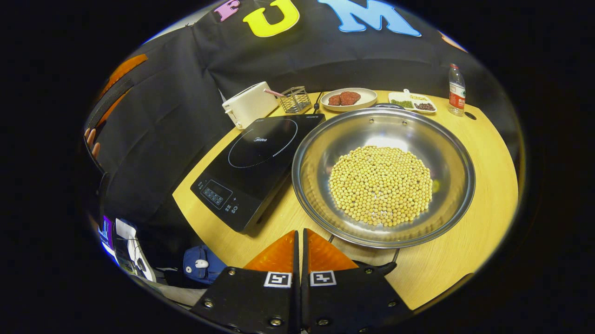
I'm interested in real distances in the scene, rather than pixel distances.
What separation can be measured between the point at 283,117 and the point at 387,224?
39.3 centimetres

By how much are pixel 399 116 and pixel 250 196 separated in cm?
32.7

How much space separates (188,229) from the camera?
0.820 meters

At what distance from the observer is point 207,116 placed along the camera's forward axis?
889 mm

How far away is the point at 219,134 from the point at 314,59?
88.8 centimetres

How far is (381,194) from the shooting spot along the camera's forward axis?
197 mm

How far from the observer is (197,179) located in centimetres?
32.5

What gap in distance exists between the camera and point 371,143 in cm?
27.3

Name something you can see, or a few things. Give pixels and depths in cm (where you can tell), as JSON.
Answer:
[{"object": "little wire basket", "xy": [296, 98]}, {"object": "black induction cooktop", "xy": [255, 162], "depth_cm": 29.4}, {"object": "pot", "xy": [451, 153]}, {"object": "tabletop", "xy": [483, 167]}, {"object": "white toaster", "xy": [248, 103], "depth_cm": 50.2}, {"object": "small white dish", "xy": [413, 101], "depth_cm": 33.5}]

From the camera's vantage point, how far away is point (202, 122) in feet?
2.952

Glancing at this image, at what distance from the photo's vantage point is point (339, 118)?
0.273 metres

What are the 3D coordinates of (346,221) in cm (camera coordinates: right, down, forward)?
(6.5, 7.9, 18.8)

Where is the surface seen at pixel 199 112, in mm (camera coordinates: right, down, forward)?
(-728, -491, 850)

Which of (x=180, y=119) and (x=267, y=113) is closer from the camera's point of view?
(x=267, y=113)

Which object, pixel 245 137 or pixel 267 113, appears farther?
pixel 267 113

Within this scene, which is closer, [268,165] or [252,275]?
[252,275]

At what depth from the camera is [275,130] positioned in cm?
36.9

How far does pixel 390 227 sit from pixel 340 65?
2.174 feet
